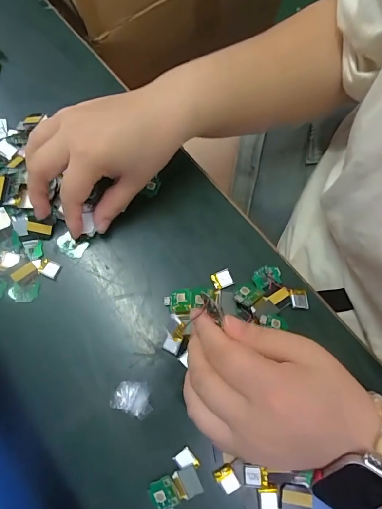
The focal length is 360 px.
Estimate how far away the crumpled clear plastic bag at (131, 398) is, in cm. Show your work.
Edge pixels: (109, 405), (150, 405)
Real size ≈ 3.3 cm
Size in pixels = 150 - 109 = 41 px
Depth = focal length · real size / size in pixels = 360 · 3.3 / 41 = 29.0 cm
